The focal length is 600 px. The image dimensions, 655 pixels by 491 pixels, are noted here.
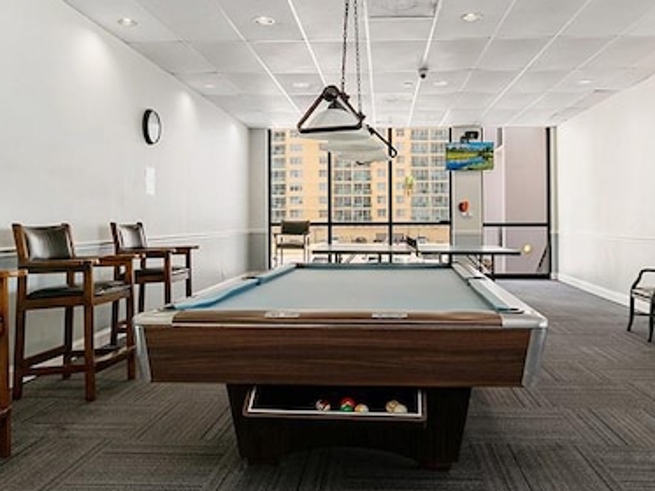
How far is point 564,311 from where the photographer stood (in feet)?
23.3

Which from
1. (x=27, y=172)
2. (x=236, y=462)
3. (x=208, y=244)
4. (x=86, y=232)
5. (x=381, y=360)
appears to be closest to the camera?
(x=381, y=360)

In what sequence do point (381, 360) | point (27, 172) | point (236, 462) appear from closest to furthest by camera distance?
point (381, 360), point (236, 462), point (27, 172)

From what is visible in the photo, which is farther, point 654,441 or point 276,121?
point 276,121

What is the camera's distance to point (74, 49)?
4.70 m

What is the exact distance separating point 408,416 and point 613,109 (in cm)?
704

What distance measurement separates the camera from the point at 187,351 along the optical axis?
2112mm

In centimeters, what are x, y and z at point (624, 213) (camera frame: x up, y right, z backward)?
(41, 379, -765)

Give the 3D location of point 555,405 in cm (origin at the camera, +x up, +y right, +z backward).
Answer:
(-95, 134, -354)

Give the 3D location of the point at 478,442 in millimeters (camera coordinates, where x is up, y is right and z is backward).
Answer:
(-972, 743, -2958)

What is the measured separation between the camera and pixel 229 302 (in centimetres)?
259

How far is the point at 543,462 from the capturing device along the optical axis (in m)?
2.72

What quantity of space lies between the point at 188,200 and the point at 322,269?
3.55m

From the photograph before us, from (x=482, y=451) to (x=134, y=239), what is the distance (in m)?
3.61

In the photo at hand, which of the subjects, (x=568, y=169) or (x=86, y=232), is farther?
(x=568, y=169)

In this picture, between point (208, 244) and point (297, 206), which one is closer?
point (208, 244)

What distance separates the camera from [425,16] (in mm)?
4885

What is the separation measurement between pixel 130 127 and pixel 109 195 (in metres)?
0.82

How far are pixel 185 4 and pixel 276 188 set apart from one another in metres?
6.70

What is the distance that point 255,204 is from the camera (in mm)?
10968

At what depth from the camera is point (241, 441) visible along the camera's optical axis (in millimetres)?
2622

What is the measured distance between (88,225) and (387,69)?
351 cm

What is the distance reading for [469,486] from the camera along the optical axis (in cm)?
246
